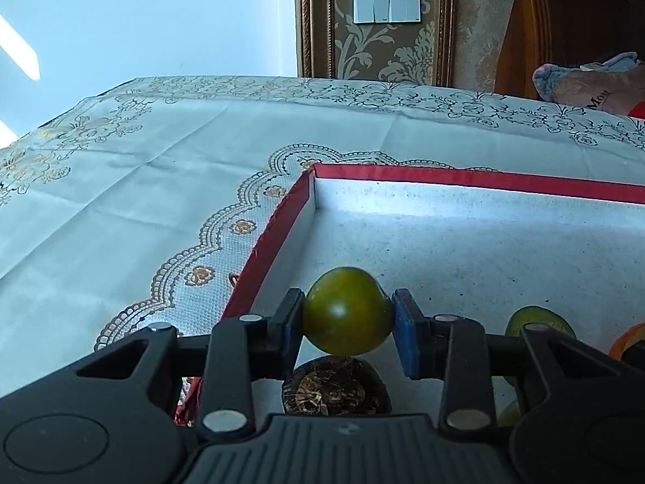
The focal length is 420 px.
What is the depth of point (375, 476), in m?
0.047
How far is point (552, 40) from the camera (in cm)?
103.4
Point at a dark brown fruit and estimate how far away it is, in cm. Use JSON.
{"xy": [335, 392], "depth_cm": 14.0}
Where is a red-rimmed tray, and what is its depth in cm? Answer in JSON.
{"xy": [508, 182], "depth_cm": 26.5}
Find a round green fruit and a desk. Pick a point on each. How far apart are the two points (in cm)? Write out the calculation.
Round green fruit: pixel (346, 309), depth ≈ 13.5 cm
Desk: pixel (131, 184), depth ≈ 32.3 cm
Offset in the image plane ≈ 19.2 cm
Depth offset = 32.3 - 13.5 = 18.8 cm
Total distance = √(offset in the image plane² + depth offset²) = √(19.2² + 18.8²) = 26.9 cm
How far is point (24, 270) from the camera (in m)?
0.222
